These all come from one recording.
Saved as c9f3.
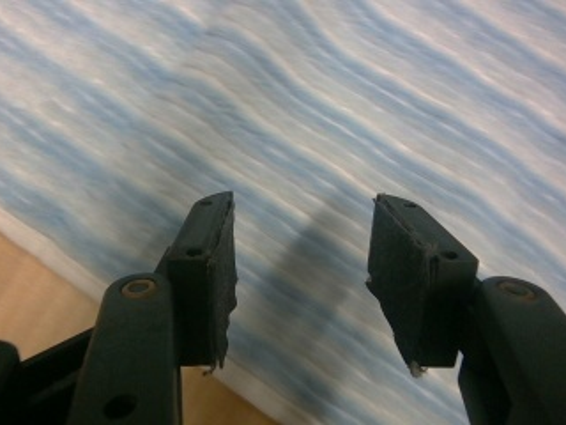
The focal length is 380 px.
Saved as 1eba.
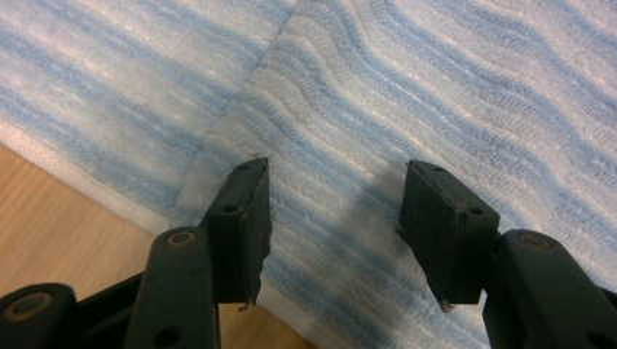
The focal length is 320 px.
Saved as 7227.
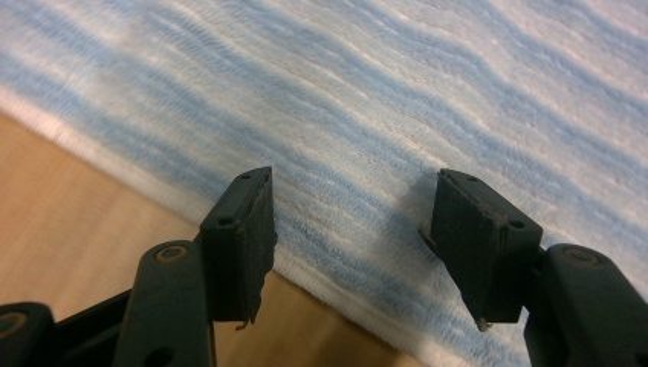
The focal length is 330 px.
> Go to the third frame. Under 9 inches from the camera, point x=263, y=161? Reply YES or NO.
YES
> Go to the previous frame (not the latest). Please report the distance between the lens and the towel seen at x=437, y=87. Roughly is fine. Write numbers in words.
five inches
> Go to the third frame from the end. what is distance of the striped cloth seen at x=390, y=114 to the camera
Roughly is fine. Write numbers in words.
six inches
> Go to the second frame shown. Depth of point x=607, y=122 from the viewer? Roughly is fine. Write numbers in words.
five inches
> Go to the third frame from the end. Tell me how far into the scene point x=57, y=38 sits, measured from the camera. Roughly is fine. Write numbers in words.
six inches
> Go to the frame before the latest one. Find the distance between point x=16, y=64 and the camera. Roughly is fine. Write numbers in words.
five inches
